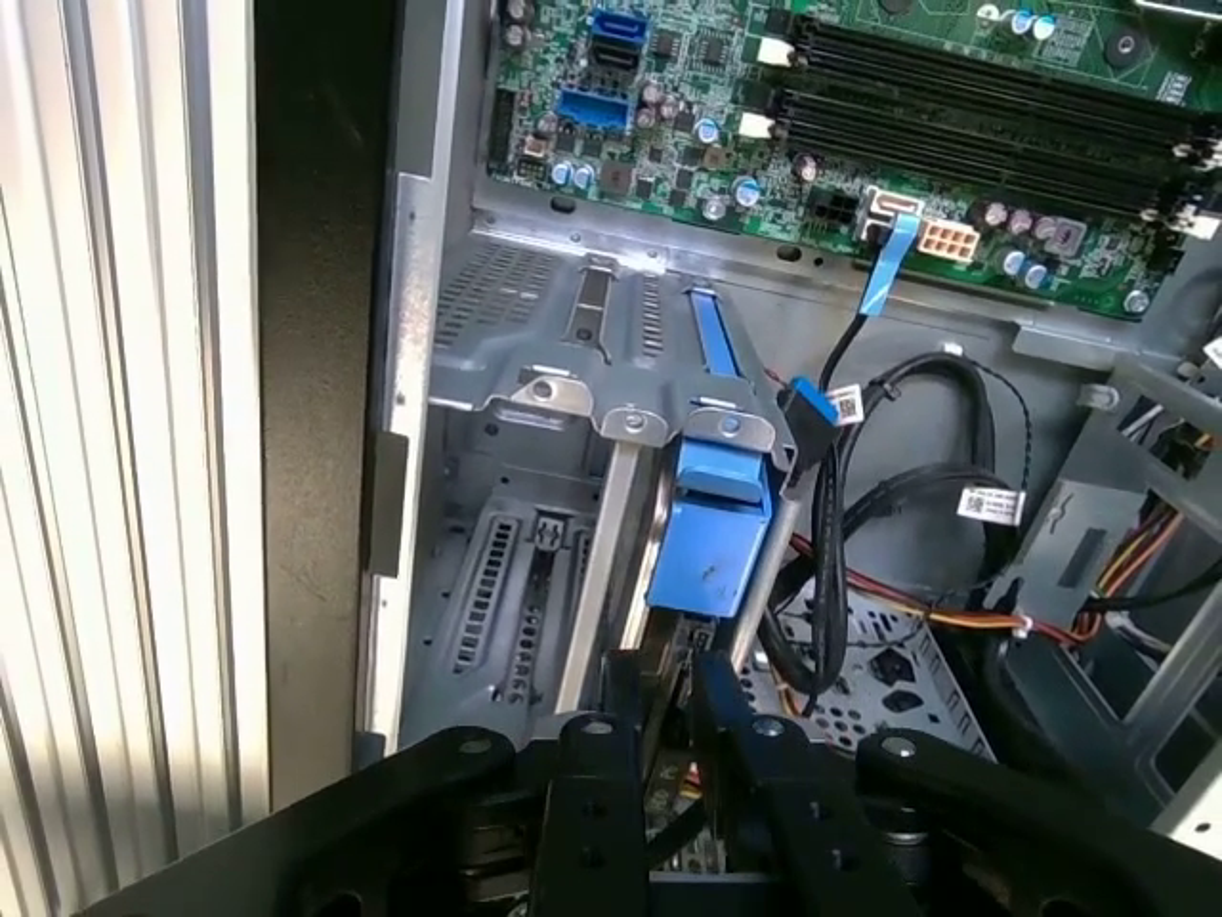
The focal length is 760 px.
Query: Could a parallel gripper set to 2 inches close around the disk? Yes or no?
Result: yes
Query: Estimate the distance between the camera and the disk. (in inches) Roughly is fine.
Result: 6 inches
